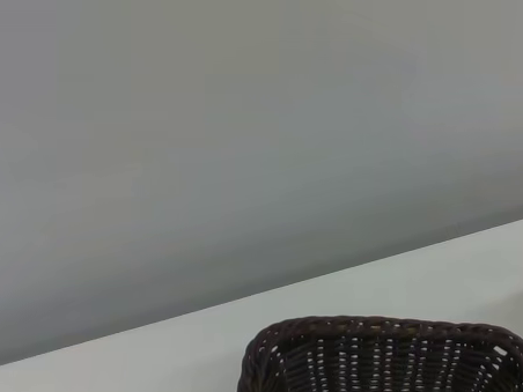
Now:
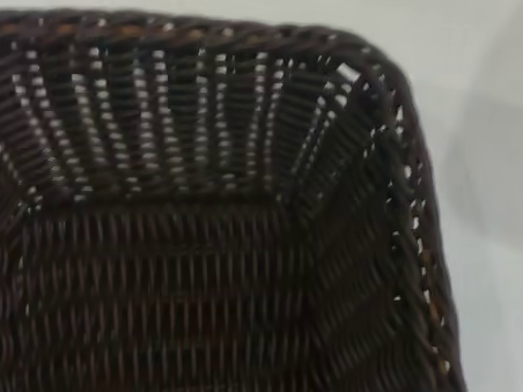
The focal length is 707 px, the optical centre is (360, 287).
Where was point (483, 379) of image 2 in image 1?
out of view
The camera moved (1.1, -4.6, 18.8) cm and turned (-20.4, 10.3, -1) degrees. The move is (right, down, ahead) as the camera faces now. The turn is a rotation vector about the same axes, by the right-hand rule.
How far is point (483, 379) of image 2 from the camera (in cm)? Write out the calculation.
In image 1: out of view, so can't triangulate
Depth ~ 39.6 cm
